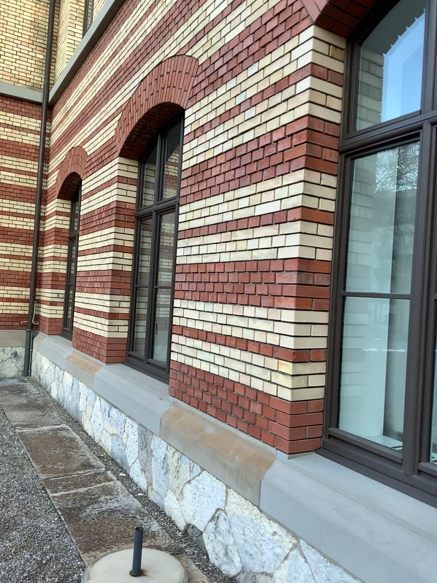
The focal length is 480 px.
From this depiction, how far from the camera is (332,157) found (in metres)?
2.69

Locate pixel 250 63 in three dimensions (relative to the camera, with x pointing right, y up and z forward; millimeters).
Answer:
(214, 1444, 3146)

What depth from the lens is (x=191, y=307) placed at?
3.65 meters

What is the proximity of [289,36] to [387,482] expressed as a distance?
8.09ft

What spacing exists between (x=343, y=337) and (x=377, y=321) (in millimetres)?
255

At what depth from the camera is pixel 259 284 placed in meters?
2.92

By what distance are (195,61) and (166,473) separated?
3.25 meters

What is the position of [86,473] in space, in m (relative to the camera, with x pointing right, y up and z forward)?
(-1.15, -1.65, 4.22)

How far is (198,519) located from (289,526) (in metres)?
1.01

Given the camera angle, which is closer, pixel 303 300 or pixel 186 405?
pixel 303 300

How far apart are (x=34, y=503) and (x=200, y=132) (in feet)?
10.2

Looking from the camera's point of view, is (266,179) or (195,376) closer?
(266,179)

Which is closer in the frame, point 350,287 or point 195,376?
point 350,287

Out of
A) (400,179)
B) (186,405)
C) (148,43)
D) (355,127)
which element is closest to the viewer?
(355,127)

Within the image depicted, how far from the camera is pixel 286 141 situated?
277cm

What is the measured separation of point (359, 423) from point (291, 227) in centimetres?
129

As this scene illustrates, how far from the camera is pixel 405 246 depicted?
311 cm

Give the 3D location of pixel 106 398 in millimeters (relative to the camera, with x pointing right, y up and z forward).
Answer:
(-1102, -1129, 4805)

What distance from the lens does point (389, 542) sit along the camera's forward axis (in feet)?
6.26

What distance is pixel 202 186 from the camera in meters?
3.61

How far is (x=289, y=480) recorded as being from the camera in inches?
96.3

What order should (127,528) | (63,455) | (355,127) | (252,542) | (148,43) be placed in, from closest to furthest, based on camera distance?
(252,542) < (355,127) < (127,528) < (63,455) < (148,43)

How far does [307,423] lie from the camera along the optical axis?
2.62m
